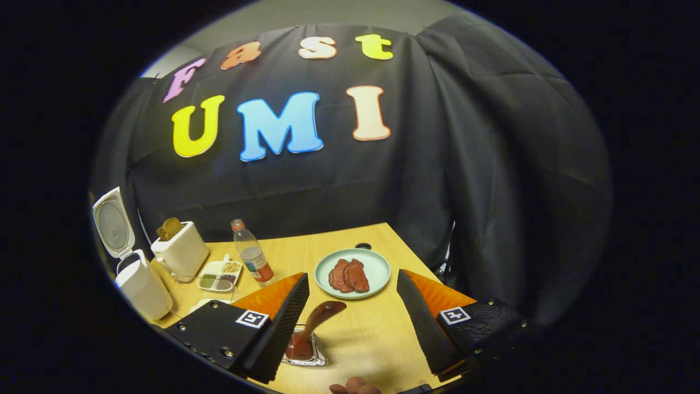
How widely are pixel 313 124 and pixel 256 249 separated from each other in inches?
22.45

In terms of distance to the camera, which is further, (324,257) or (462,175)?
(462,175)

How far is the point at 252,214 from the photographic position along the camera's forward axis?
2.209 ft

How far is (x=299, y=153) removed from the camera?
26.19 inches

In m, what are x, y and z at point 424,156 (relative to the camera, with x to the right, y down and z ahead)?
(0.323, -0.225, 0.723)

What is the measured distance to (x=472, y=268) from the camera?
57.7cm

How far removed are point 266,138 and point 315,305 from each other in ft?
2.243

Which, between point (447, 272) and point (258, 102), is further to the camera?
point (447, 272)

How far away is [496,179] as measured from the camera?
0.535m

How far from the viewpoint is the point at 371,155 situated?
73.6 cm

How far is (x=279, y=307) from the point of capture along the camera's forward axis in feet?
0.269

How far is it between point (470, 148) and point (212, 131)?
1106 millimetres

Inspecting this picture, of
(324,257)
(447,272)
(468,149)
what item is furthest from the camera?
(447,272)

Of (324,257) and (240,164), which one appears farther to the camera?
(240,164)

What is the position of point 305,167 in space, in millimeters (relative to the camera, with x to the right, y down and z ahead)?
(-190, -152, 684)

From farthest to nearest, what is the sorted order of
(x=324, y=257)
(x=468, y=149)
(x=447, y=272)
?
(x=447, y=272)
(x=468, y=149)
(x=324, y=257)

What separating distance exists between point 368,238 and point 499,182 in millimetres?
595

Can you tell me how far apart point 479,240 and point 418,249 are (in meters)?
0.321

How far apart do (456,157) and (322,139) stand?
568 millimetres

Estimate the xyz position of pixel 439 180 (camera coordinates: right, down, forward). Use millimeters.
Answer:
(392, -102, 720)

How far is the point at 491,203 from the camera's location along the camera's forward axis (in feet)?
1.798

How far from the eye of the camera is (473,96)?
0.524 meters

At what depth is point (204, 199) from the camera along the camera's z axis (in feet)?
1.941
